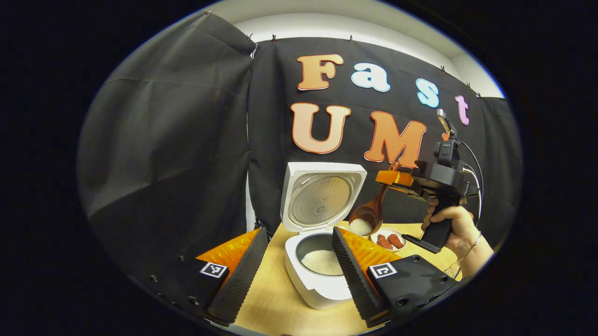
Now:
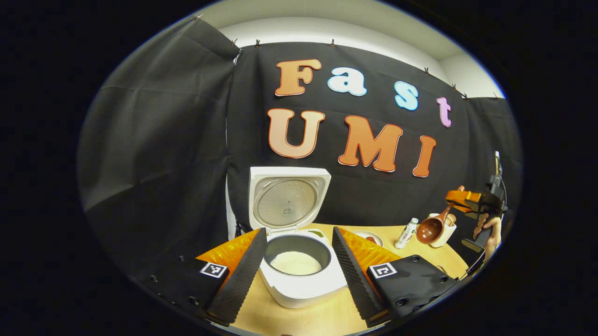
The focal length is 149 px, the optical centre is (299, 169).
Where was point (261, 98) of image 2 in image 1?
[283, 93]
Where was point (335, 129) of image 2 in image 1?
[360, 124]
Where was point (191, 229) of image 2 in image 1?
[210, 228]
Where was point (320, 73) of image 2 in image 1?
[343, 68]
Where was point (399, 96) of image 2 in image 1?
[421, 93]
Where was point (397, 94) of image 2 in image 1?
[419, 91]
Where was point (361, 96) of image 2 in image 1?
[385, 92]
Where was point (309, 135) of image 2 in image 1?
[335, 130]
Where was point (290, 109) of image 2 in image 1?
[315, 103]
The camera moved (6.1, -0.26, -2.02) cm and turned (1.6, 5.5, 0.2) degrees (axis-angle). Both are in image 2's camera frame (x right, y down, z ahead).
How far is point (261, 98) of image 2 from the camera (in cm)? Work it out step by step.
Match in image 1: (283, 93)
Lens distortion: too large to triangulate
Estimated depth ≈ 79.2 cm
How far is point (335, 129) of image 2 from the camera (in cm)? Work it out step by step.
Match in image 1: (360, 124)
Lens distortion: too large to triangulate
Estimated depth ≈ 76.1 cm
